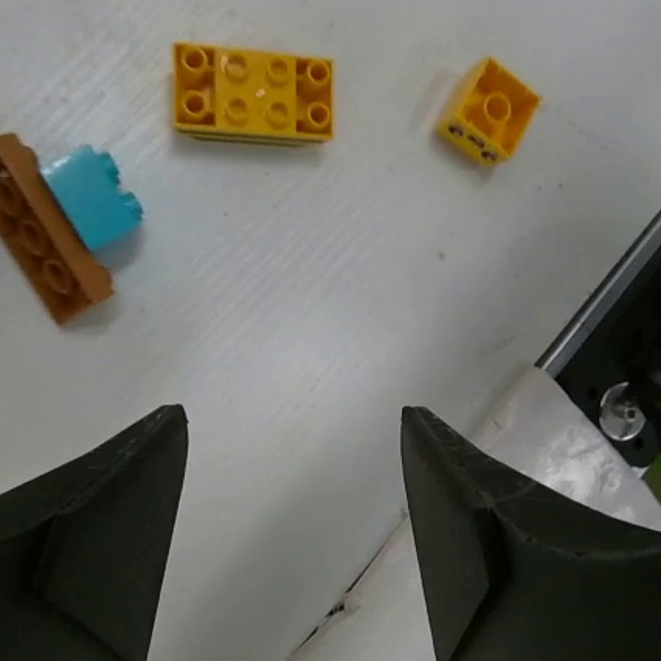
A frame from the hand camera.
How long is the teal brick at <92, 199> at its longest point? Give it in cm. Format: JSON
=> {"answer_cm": 3.3}
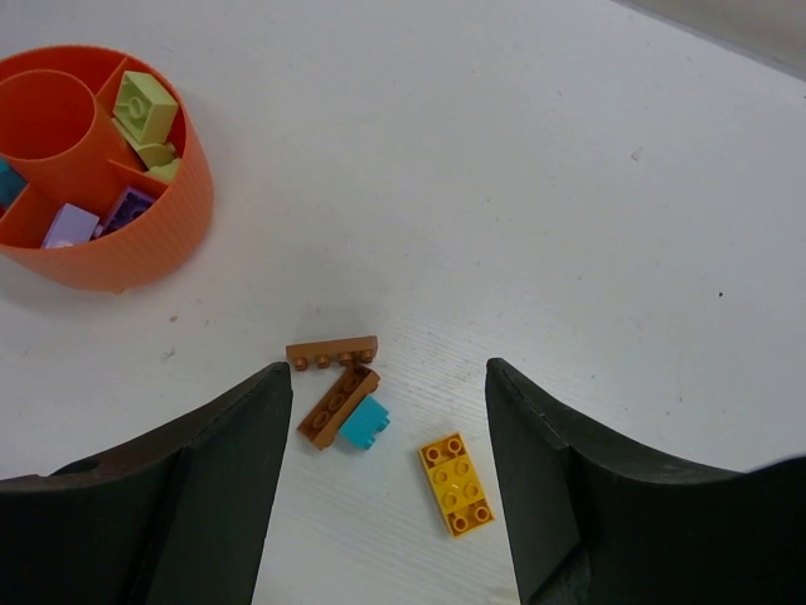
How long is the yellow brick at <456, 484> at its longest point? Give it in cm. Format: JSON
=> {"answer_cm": 6.2}
